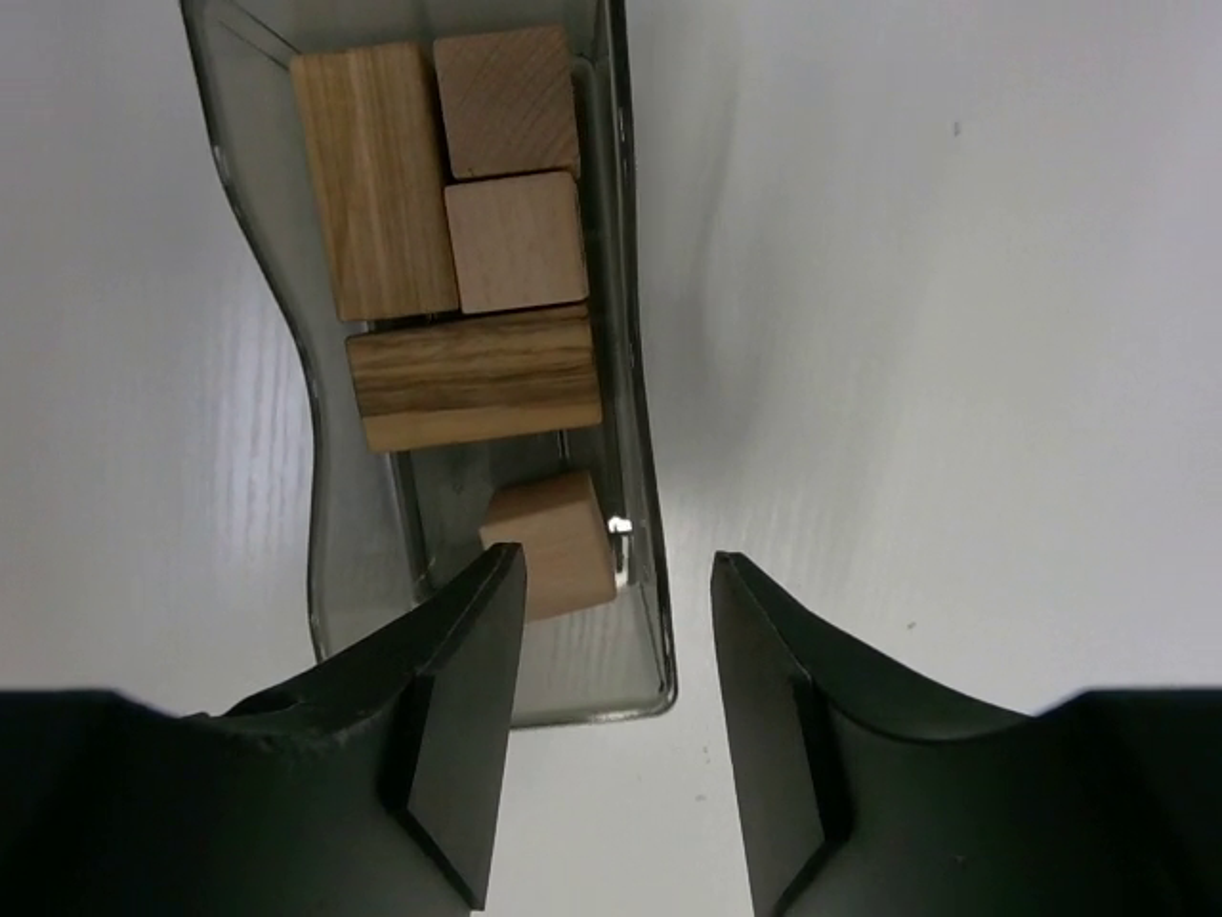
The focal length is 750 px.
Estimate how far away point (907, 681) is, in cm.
8.5
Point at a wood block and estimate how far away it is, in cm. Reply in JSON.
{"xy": [367, 96], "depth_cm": 16.2}
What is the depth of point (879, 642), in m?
0.239
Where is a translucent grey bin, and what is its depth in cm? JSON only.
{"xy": [396, 516], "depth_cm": 21.9}
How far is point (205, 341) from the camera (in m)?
0.208
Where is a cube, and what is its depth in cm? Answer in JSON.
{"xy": [554, 516], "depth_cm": 19.5}
